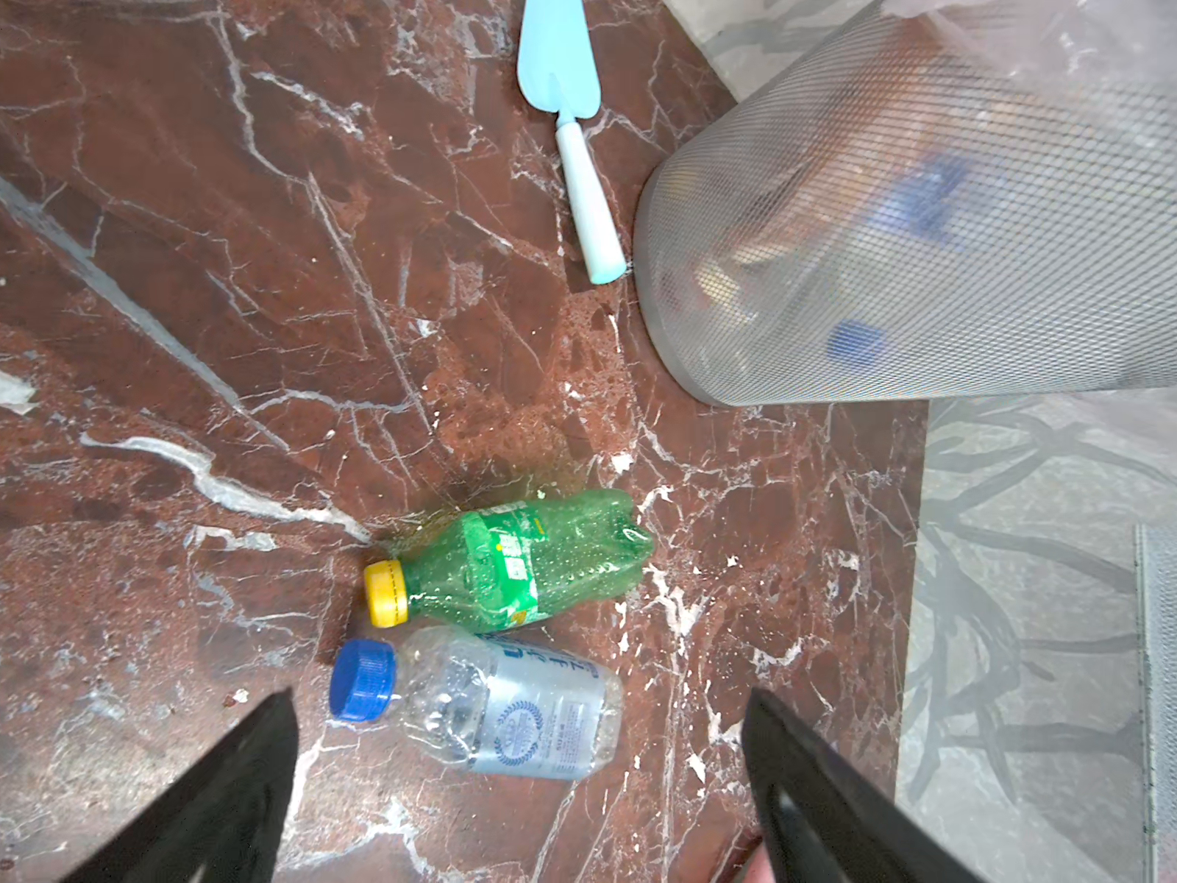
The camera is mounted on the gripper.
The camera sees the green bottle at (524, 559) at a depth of 25.2 centimetres.
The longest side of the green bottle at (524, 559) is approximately 15.9 centimetres.
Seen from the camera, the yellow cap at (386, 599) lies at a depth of 23.8 centimetres.
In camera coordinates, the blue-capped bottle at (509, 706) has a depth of 24.3 centimetres.
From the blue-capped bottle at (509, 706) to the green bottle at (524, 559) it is 6.6 centimetres.
